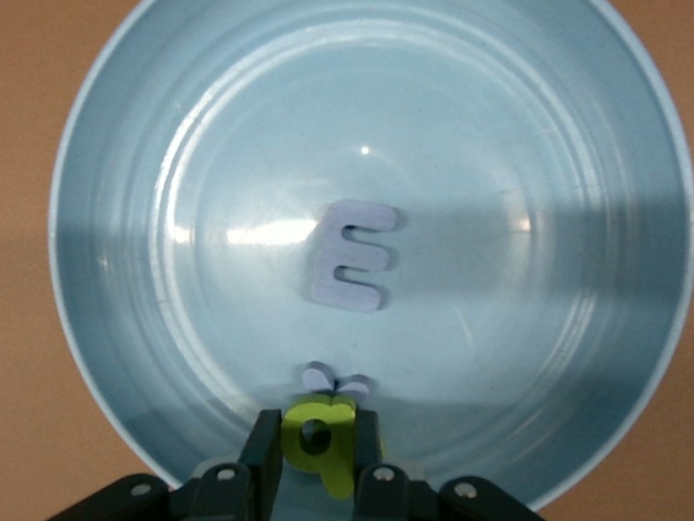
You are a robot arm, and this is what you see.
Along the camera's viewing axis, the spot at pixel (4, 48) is 18.6 centimetres out.
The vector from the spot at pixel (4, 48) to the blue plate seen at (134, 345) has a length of 12.8 centimetres.
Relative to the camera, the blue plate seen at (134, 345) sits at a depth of 16.7 centimetres.
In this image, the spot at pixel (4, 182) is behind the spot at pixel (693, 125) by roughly 2.7 centimetres.
